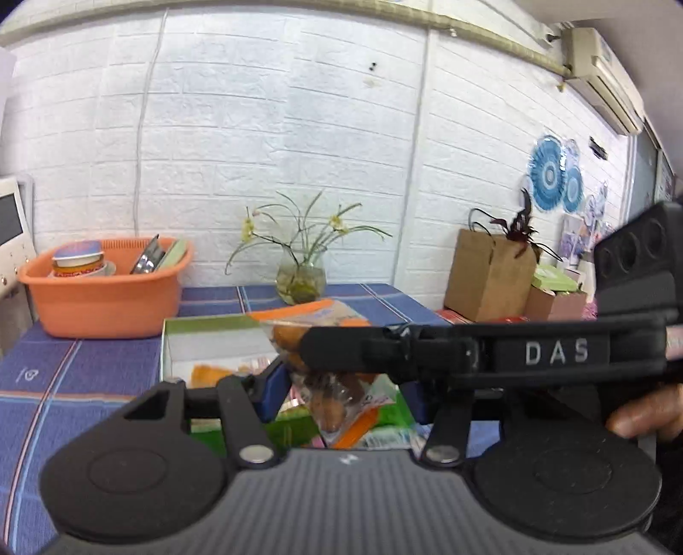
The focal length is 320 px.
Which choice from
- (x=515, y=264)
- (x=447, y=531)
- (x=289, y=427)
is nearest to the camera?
(x=447, y=531)

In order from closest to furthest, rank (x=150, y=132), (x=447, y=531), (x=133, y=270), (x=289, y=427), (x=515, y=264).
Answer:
(x=447, y=531), (x=289, y=427), (x=133, y=270), (x=150, y=132), (x=515, y=264)

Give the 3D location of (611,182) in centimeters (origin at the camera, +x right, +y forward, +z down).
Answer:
(148.0, 129.1, -58.1)

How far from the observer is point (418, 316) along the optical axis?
2.185ft

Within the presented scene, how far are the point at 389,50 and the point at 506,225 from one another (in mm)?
575

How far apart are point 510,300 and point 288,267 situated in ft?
2.194

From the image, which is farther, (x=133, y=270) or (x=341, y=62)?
(x=341, y=62)

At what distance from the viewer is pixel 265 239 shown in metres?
0.617

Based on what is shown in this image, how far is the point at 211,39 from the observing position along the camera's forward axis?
47.3 centimetres

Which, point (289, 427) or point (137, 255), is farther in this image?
point (137, 255)

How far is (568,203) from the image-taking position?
1128 millimetres

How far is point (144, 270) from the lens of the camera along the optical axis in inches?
15.56

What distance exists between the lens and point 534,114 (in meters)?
0.888

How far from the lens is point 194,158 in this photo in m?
0.564

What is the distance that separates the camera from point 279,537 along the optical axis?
0.123 ft

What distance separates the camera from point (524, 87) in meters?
0.831

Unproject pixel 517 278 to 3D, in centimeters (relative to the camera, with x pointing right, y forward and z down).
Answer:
(49.5, 86.5, -1.6)

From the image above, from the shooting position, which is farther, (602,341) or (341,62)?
(341,62)

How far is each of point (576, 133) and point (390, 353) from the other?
59.23 inches

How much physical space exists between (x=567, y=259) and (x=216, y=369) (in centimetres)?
151.5

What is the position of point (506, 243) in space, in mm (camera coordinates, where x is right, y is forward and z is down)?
(420, 794, -110)

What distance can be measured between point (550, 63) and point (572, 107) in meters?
0.278

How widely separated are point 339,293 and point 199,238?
33.8 cm
